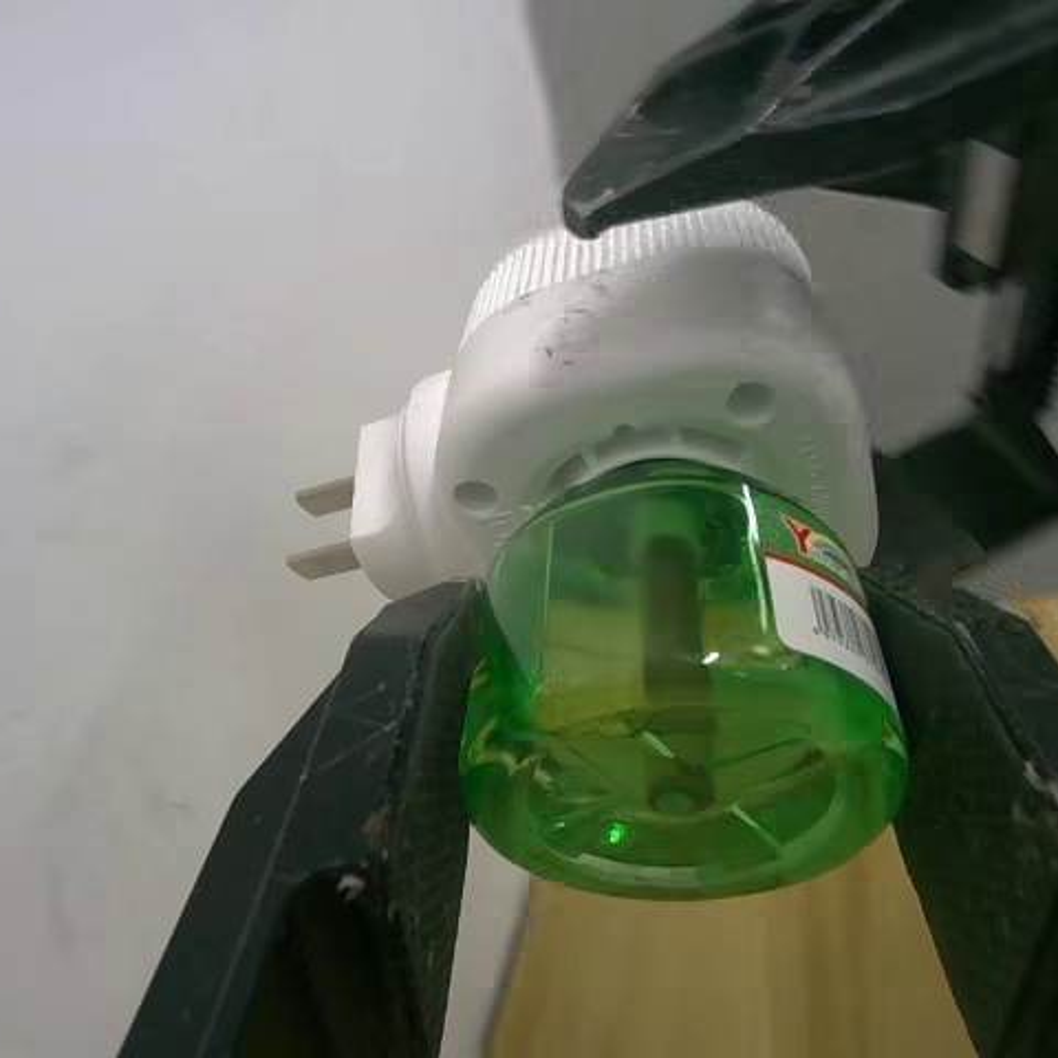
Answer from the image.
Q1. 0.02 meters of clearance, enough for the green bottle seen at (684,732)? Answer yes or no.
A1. No

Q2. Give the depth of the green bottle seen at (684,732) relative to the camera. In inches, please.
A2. About 3.0 inches

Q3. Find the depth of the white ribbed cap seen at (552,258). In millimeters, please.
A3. About 109 millimeters

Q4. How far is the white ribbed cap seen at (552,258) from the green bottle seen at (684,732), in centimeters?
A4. About 6.3 centimeters

